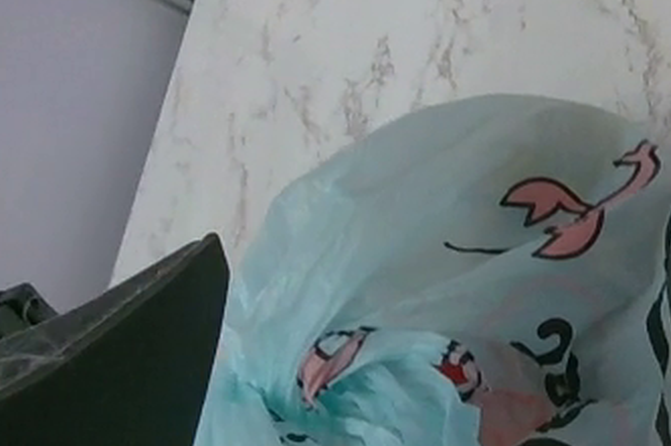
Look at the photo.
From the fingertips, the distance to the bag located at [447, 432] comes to 10.8 centimeters.
